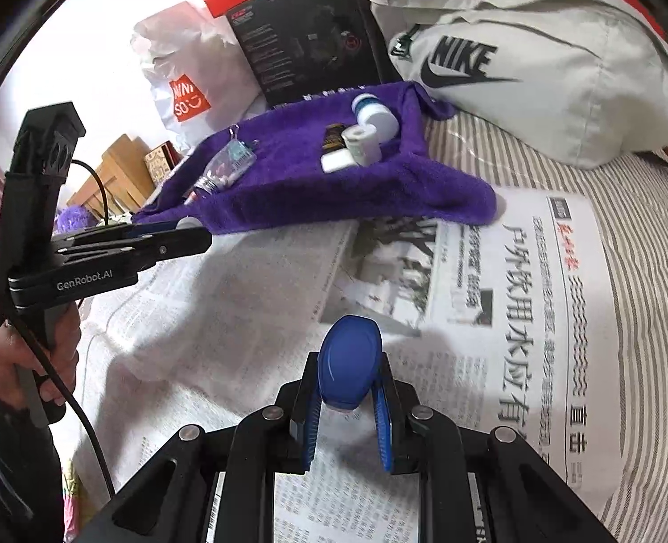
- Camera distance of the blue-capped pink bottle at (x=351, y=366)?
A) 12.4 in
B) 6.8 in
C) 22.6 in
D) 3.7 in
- D
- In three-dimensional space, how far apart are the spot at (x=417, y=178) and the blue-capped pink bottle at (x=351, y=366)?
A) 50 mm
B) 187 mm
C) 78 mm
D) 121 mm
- D
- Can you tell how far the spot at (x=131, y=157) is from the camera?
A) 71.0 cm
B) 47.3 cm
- A
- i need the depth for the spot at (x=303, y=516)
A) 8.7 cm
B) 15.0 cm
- A
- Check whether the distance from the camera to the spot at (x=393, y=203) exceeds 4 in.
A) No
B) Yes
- B
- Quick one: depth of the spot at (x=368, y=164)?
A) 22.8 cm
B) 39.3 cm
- A
